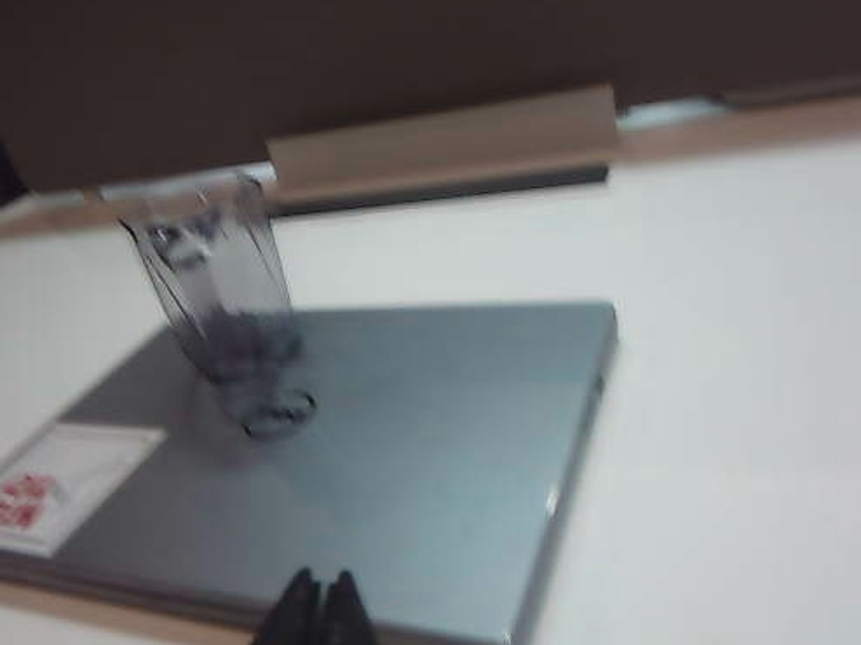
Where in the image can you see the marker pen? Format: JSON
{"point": null}

